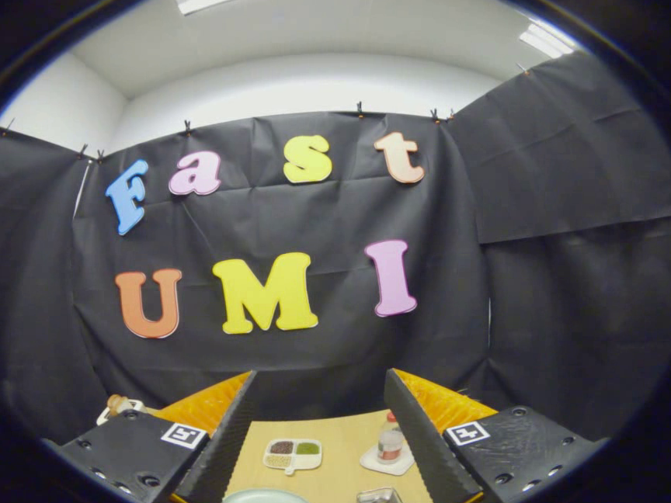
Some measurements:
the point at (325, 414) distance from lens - 74 centimetres
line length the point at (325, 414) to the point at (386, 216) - 89 centimetres
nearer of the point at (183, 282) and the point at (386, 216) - the point at (183, 282)
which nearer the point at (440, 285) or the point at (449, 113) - the point at (440, 285)
